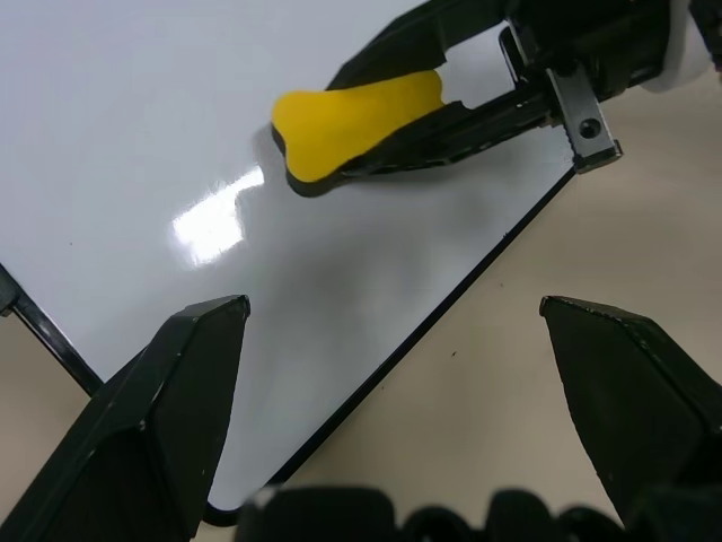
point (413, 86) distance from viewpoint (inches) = 6.4
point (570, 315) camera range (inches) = 3.7
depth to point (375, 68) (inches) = 6.1
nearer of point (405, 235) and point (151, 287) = point (151, 287)
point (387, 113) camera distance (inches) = 6.2
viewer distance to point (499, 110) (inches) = 5.8
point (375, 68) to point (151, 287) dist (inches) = 4.1
